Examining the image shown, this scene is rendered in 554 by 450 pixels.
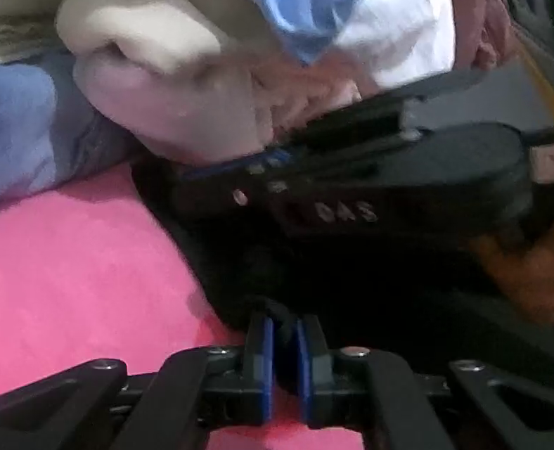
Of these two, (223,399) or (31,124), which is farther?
(31,124)

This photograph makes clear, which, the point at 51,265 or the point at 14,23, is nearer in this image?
the point at 51,265

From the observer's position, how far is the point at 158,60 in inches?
7.53

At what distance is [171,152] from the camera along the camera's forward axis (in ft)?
0.882

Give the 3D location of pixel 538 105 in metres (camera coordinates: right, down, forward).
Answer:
(0.099, -0.044, 0.178)

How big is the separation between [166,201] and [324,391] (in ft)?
0.545

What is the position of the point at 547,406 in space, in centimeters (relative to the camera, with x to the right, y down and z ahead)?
(4.5, 3.1, 7.6)

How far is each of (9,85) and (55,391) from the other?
13.6 cm

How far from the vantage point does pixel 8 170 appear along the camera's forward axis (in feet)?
0.605

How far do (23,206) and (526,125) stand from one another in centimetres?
19.9

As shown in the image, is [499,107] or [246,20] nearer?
[499,107]

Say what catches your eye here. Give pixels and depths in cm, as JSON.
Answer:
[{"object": "black garment", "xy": [370, 285], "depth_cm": 24.6}]

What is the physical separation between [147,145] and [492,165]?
0.174m

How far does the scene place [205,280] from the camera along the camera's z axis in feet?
0.685

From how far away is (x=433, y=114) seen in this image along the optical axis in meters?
0.201

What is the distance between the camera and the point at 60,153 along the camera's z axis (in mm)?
217

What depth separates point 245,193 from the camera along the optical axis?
0.723ft

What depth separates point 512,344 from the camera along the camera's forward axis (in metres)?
0.251
